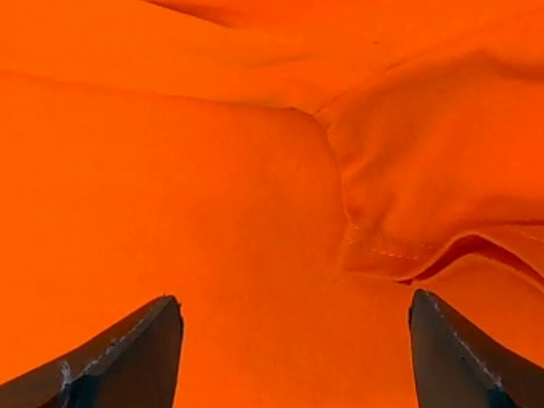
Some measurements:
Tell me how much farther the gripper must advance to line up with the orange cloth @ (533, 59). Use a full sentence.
The forward distance from the fingertips along the approach axis to the orange cloth is 10.4 cm.
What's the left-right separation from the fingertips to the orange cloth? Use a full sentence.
For the fingers to line up with the orange cloth, the hand should shift 8.2 cm right.
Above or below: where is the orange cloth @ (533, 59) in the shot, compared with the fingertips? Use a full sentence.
In the shot, the orange cloth @ (533, 59) is above the fingertips.
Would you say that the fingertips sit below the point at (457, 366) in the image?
No.
